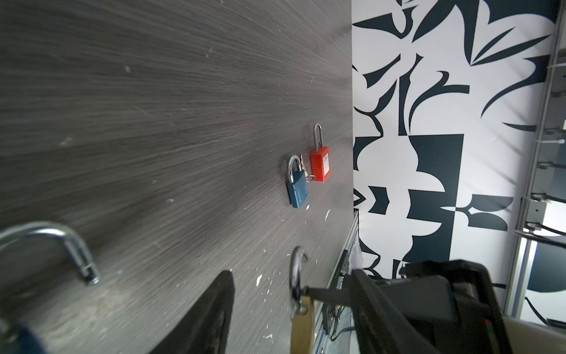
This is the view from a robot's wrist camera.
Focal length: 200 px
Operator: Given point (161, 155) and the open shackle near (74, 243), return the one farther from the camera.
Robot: point (161, 155)
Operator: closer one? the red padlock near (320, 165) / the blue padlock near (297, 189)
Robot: blue padlock
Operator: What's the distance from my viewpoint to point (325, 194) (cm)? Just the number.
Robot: 39.9
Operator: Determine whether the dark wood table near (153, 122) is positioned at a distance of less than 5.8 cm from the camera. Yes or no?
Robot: No
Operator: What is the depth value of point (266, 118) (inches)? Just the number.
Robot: 8.3
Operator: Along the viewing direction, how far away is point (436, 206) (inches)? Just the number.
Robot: 24.7
